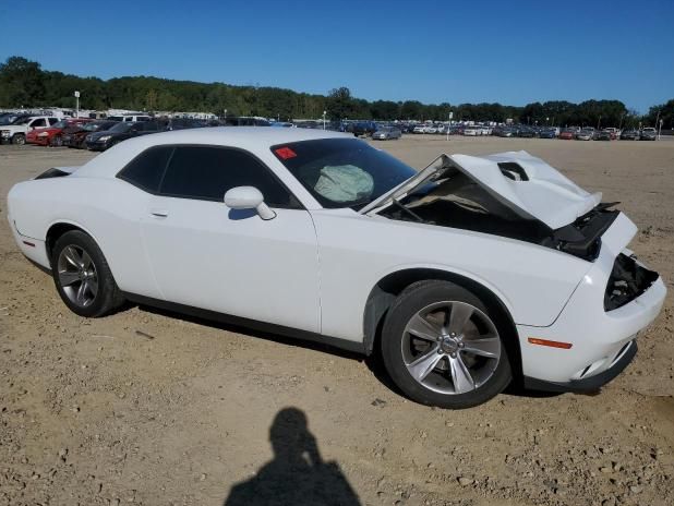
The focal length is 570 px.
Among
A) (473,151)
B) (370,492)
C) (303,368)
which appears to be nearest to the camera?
(370,492)

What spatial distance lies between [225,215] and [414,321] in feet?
4.52

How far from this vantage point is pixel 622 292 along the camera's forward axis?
323cm

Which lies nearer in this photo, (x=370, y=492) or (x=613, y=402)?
(x=370, y=492)

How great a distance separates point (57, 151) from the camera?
27.1 m

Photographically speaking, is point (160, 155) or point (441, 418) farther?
point (160, 155)

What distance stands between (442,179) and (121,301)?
8.59 ft

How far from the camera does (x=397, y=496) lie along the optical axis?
8.24 feet

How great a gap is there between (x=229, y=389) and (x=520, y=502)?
5.82 feet

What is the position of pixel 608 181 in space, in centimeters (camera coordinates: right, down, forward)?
(741, -195, 1547)

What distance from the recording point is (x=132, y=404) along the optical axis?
10.8 ft

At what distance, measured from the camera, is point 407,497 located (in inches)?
98.7

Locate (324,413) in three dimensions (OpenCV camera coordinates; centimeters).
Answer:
(-7, 90, 319)

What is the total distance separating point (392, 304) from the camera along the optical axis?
3218 millimetres

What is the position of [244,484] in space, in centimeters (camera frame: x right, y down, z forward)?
(-42, 106, 260)

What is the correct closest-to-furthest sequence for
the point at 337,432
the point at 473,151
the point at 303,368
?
1. the point at 337,432
2. the point at 303,368
3. the point at 473,151

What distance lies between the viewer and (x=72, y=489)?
8.37 ft

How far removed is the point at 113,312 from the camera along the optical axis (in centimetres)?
467

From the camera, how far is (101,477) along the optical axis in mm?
2637

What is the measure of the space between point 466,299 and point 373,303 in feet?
1.78

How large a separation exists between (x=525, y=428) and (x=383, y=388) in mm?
853

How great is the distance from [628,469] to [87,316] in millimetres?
3878
